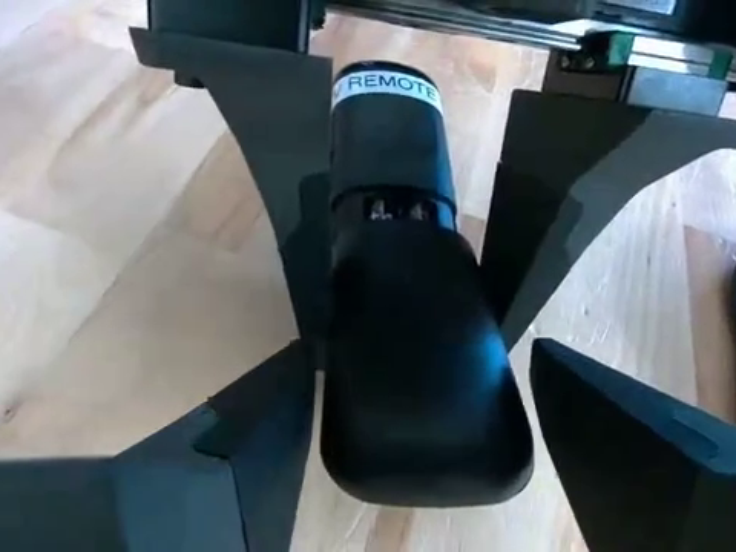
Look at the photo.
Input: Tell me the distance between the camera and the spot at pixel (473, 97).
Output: 0.212 meters
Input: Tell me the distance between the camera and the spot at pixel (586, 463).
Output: 0.081 meters
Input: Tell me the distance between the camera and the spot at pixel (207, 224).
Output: 0.155 meters
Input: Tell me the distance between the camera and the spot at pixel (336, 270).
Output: 0.124 meters
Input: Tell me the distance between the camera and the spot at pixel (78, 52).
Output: 0.187 meters
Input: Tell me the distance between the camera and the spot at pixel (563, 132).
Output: 0.109 meters
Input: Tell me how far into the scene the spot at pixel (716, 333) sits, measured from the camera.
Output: 0.165 meters
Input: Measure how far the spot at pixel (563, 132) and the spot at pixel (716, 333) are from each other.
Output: 0.107 meters
